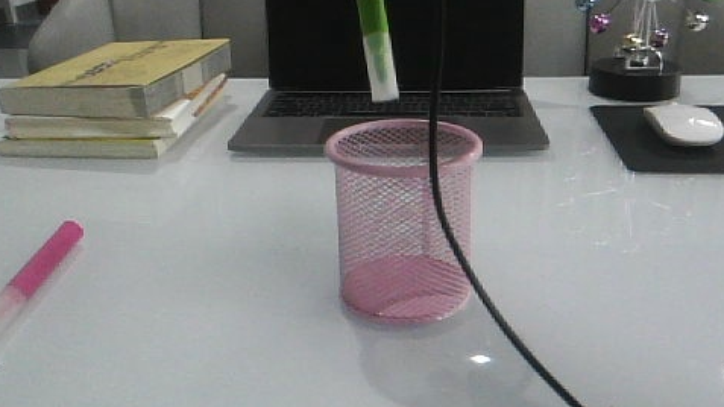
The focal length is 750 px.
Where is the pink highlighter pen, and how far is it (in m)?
(64, 239), 0.512 m
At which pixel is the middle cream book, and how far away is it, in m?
(167, 123), 0.697 m
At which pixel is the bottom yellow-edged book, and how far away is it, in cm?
(40, 146), 69.6 cm
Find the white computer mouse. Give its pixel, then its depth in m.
(676, 123), 0.703 m
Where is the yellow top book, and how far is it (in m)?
(84, 79), 0.745 m
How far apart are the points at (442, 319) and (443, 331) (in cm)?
0.7
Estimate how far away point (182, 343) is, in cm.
42.3
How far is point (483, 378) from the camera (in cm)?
39.1
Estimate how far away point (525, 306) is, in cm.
45.6
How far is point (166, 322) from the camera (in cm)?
44.2
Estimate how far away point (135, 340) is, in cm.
42.5
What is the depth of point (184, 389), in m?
0.384
